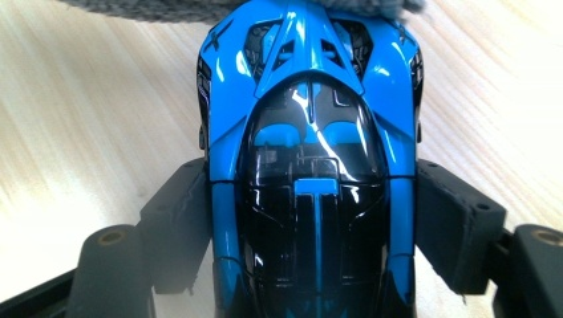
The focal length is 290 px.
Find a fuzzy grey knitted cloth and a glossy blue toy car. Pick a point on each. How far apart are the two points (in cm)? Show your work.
Fuzzy grey knitted cloth: pixel (178, 13), depth ≈ 10.7 cm
Glossy blue toy car: pixel (310, 69), depth ≈ 7.5 cm
Offset across the image ≈ 5.5 cm
Depth offset = 10.7 − 7.5 = 3.2 cm
Straight-line distance = √(offset across the image² + depth offset²) = √(5.5² + 3.2²) = 6.4 cm
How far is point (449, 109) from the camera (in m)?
0.170
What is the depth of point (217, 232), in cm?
7.6
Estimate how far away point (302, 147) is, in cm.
7.3
